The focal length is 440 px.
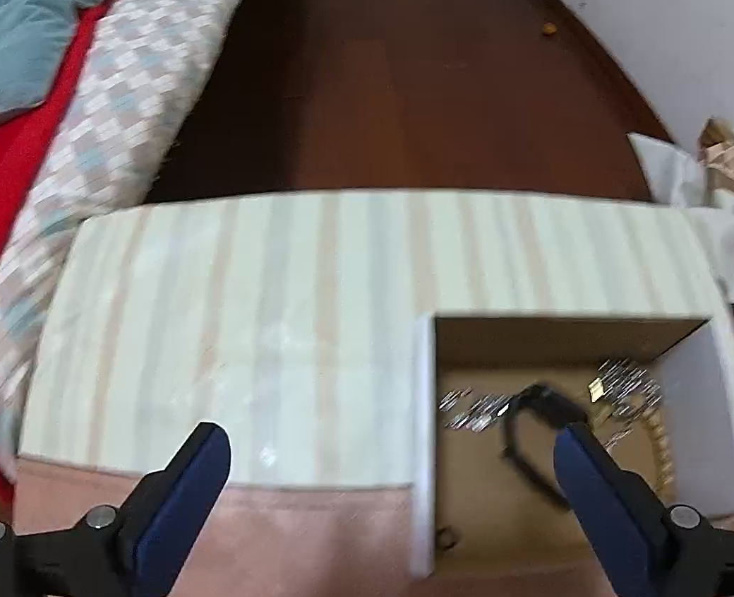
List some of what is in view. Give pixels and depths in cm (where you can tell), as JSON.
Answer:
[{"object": "small dark ring", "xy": [444, 536]}, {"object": "striped cloth", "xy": [316, 277], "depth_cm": 29.4}, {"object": "black band", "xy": [528, 446]}, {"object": "gold bead bracelet", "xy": [662, 453]}]

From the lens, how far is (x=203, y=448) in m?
0.095

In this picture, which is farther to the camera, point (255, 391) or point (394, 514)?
point (255, 391)

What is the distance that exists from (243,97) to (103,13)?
2.122ft

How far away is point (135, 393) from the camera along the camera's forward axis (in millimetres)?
257

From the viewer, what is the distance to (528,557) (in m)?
0.204

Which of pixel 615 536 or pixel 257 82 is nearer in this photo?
pixel 615 536

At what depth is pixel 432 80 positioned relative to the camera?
1111 mm

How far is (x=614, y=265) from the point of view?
29.4 cm

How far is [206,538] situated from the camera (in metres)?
0.215

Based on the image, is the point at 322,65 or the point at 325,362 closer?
the point at 325,362

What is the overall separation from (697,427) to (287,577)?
0.844ft

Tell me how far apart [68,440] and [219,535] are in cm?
13.2

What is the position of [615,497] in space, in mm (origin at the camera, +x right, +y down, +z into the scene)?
(52, 42, 73)

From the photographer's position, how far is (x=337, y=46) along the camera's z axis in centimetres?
121.4

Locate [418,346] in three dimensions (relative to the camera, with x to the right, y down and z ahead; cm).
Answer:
(2.3, 2.2, 19.5)

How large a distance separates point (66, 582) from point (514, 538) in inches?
9.05

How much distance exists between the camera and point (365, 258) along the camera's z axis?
0.300 m
